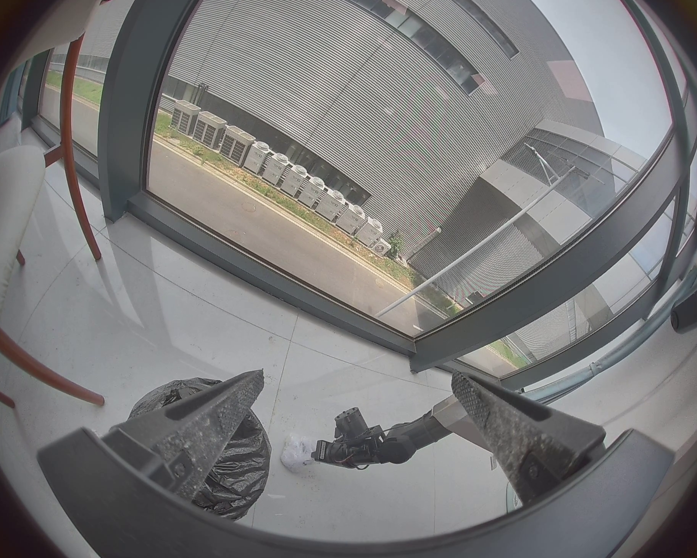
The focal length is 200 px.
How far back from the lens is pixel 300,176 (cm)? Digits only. 49.7
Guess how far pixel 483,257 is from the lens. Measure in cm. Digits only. 62.8
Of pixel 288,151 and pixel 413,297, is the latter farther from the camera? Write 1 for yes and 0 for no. 1
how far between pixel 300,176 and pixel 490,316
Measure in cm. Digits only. 88.5
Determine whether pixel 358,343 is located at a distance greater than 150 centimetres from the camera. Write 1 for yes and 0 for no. 0
